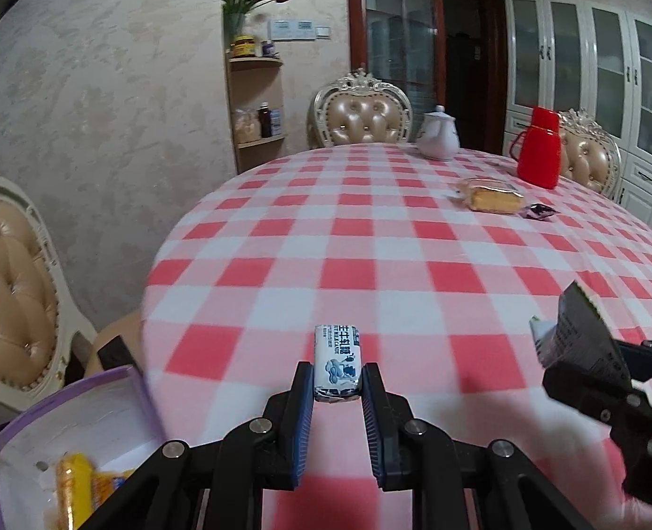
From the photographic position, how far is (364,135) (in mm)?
1378

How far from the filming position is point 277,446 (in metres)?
0.070

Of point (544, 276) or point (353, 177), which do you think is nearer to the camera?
point (544, 276)

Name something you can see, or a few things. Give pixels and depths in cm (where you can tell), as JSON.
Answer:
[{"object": "red-checked table", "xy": [388, 233], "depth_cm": 36.6}, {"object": "wrapped yellow cake", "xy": [494, 197], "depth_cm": 41.7}, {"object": "white teapot", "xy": [439, 134], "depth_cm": 70.4}, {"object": "small blue-and-white milk candy", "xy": [337, 365], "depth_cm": 11.5}, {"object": "padded chair", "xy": [6, 290]}, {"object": "purple-rimmed white box", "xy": [58, 446]}]

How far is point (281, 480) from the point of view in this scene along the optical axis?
0.198 feet

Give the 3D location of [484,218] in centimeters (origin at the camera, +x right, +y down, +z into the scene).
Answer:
(24.9, -7.9, 40.9)

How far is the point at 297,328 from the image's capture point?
22.9 centimetres

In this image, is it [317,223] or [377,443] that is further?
[317,223]

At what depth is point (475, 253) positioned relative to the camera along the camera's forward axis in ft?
1.043

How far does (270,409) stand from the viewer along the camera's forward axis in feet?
0.290

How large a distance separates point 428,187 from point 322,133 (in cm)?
98.2

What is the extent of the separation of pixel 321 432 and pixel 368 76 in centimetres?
164.0

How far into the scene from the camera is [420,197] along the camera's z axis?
0.488 metres

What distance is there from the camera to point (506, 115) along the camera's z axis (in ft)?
6.178

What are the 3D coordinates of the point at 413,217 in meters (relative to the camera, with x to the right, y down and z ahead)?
(0.127, -0.071, 0.410)

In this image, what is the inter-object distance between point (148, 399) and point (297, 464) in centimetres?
17.5

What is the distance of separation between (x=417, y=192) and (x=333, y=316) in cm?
36.8
